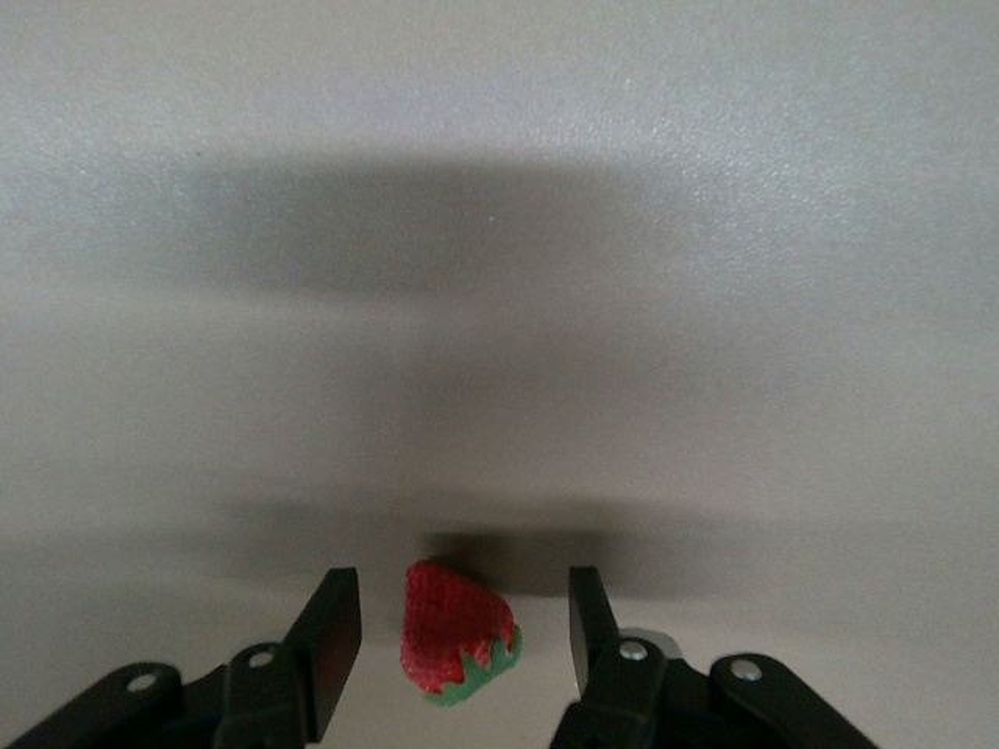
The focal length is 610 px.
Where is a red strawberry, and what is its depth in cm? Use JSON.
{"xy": [453, 640], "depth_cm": 15.3}
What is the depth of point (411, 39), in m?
0.135
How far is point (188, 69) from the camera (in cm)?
14.1
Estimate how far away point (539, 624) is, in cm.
17.4
